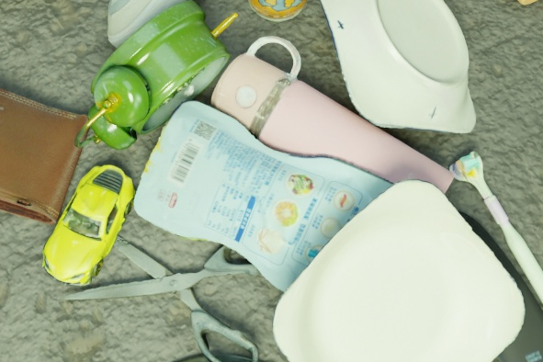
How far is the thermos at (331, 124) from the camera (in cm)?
69.1
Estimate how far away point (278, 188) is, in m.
0.643
